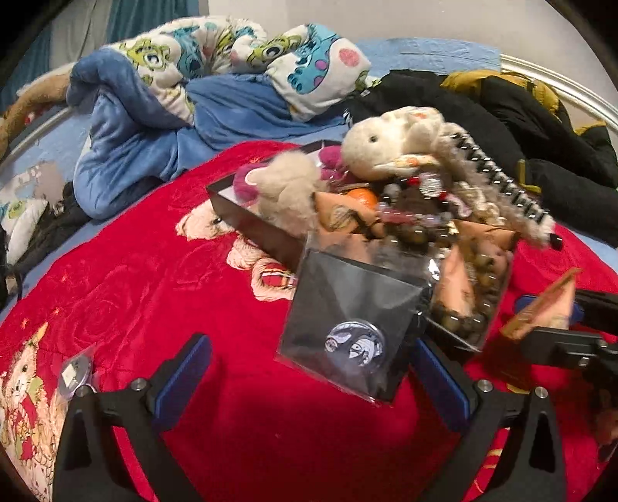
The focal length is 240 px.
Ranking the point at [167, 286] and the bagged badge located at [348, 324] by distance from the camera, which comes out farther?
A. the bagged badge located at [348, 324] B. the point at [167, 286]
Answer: B. the point at [167, 286]
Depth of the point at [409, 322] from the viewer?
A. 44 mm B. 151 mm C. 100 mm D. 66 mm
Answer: C. 100 mm
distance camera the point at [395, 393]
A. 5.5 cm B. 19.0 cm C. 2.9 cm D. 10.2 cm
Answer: D. 10.2 cm
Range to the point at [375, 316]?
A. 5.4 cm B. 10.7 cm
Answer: B. 10.7 cm
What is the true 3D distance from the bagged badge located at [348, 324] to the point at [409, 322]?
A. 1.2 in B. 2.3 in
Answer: A. 1.2 in
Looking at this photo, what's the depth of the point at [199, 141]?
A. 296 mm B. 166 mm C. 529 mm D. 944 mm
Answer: C. 529 mm
